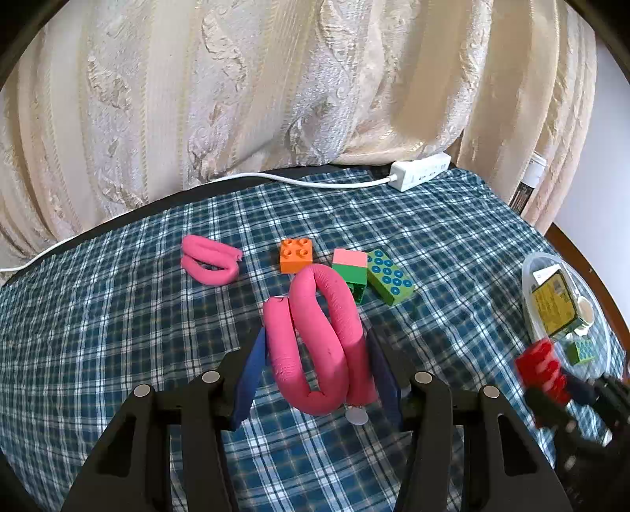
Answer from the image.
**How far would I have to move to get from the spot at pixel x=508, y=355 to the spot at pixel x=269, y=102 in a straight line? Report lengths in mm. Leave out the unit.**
409

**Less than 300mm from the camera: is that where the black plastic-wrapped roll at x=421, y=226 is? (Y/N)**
not visible

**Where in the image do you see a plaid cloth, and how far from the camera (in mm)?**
x=118, y=299, 207mm

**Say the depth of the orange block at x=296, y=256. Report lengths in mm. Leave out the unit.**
234

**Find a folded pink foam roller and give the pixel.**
x=315, y=339

